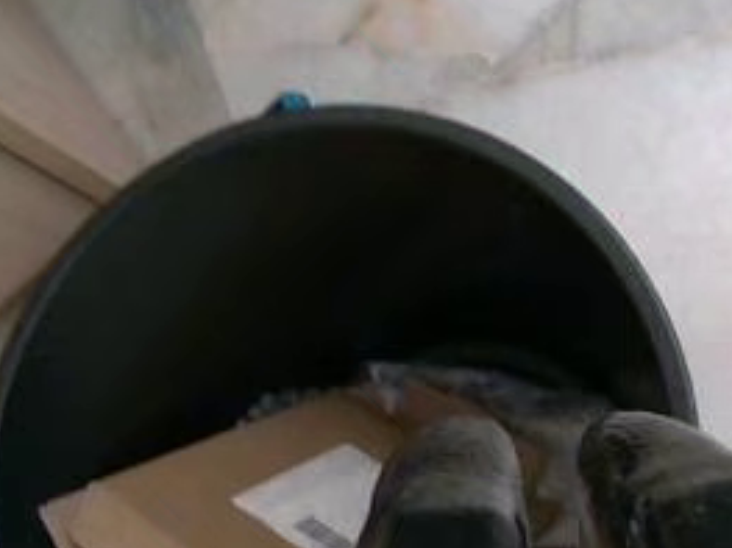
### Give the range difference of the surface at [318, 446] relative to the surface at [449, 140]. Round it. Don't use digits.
seventeen centimetres

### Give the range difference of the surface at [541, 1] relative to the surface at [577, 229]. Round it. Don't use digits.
thirty-four centimetres

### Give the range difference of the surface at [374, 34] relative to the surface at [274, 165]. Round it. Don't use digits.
thirty-one centimetres

